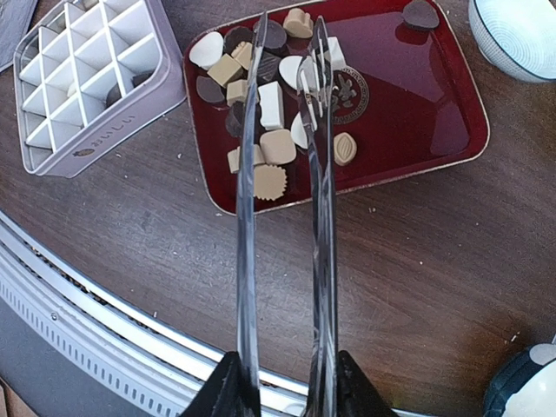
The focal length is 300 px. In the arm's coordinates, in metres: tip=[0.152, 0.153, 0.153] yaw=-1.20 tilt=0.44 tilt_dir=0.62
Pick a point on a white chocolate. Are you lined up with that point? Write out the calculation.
White chocolate: at (271, 95)
Where the gripper would land: (307, 275)
Gap right in the image ~ -0.023 m
Gap up in the image ~ 0.142 m
Image right, in the arm's axes = (cos(yaw), sin(yaw)) = (cos(-1.20), sin(-1.20)) = (0.362, -0.932)
Image up, in the arm's axes = (-sin(yaw), cos(yaw)) = (0.932, 0.362)
Move = gap right * image right + gap up * image up = -0.023 * (0.362, -0.932) + 0.142 * (0.932, 0.362) = (0.124, 0.073) m
Goal = tip + move = (0.152, 0.153) + (0.124, 0.073) = (0.276, 0.226) m
Length of the move = sqrt(0.124**2 + 0.073**2) = 0.144 m
Lined up (within 0.02 m)? 0.144 >= 0.02, so no
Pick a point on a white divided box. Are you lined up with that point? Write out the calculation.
White divided box: at (97, 65)
Where the gripper would land: (307, 275)
Gap right in the image ~ -0.202 m
Gap up in the image ~ 0.204 m
Image right, in the arm's axes = (cos(yaw), sin(yaw)) = (cos(-1.20), sin(-1.20)) = (0.362, -0.932)
Image up, in the arm's axes = (-sin(yaw), cos(yaw)) = (0.932, 0.362)
Move = gap right * image right + gap up * image up = -0.202 * (0.362, -0.932) + 0.204 * (0.932, 0.362) = (0.117, 0.262) m
Goal = tip + move = (0.152, 0.153) + (0.117, 0.262) = (0.269, 0.415) m
Length of the move = sqrt(0.117**2 + 0.262**2) = 0.287 m
Lined up (within 0.02 m)? 0.287 >= 0.02, so no
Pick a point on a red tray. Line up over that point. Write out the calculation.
Red tray: at (421, 122)
Where the gripper would land: (307, 275)
Gap right in the image ~ 0.101 m
Gap up in the image ~ 0.126 m
Image right, in the arm's axes = (cos(yaw), sin(yaw)) = (cos(-1.20), sin(-1.20)) = (0.362, -0.932)
Image up, in the arm's axes = (-sin(yaw), cos(yaw)) = (0.932, 0.362)
Move = gap right * image right + gap up * image up = 0.101 * (0.362, -0.932) + 0.126 * (0.932, 0.362) = (0.154, -0.049) m
Goal = tip + move = (0.152, 0.153) + (0.154, -0.049) = (0.306, 0.104) m
Length of the move = sqrt(0.154**2 + (-0.049)**2) = 0.162 m
Lined up already (within 0.02 m)? 0.162 >= 0.02, so no
